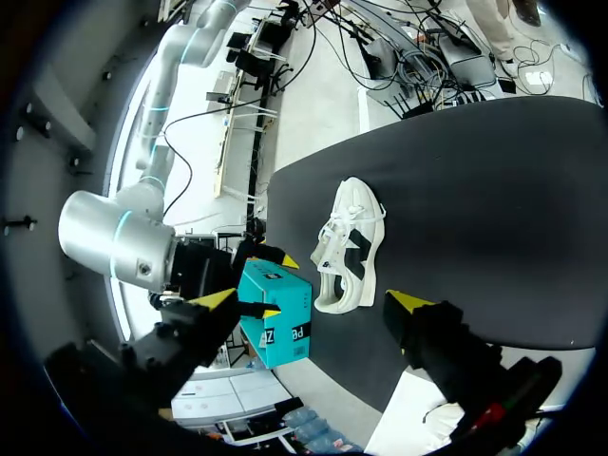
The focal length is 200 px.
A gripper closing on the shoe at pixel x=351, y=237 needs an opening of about 12 centimetres.
